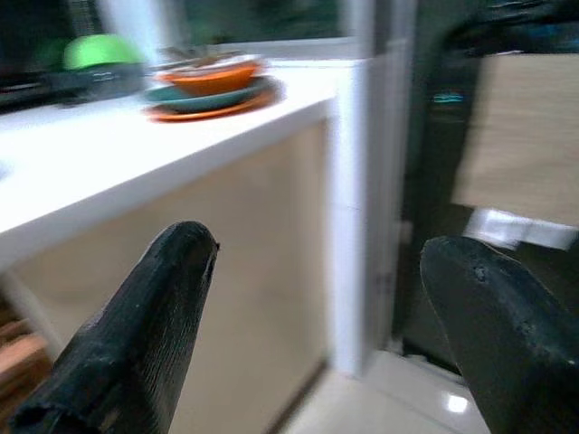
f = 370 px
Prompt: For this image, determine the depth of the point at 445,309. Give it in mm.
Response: Somewhere near 88 mm.

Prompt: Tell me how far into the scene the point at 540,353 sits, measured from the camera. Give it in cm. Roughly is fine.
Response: Maybe 6 cm.

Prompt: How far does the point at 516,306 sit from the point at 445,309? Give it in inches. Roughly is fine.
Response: About 1 in, straight-line.

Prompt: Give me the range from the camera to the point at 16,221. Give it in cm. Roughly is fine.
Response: 33 cm from the camera.

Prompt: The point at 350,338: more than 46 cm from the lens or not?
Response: Yes.

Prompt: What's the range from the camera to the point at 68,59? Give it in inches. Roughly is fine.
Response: Maybe 34 in.

